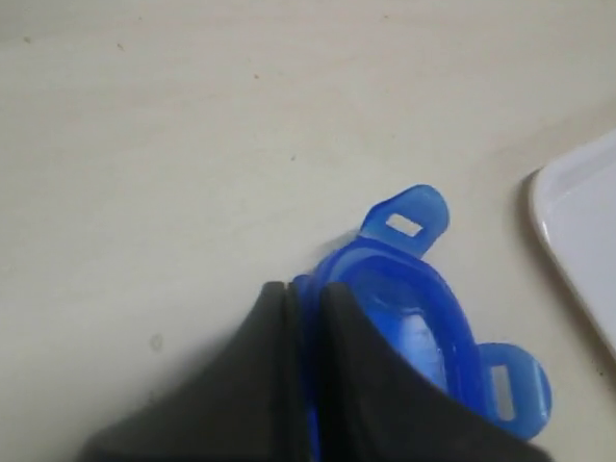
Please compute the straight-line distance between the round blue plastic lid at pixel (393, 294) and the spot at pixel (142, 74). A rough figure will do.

about 118 mm

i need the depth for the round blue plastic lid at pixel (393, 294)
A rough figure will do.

about 163 mm

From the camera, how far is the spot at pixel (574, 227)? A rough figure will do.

about 230 mm

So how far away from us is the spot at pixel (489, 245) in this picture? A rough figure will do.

about 213 mm

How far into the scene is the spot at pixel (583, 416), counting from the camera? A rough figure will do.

about 201 mm

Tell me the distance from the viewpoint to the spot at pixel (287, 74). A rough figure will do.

about 207 mm

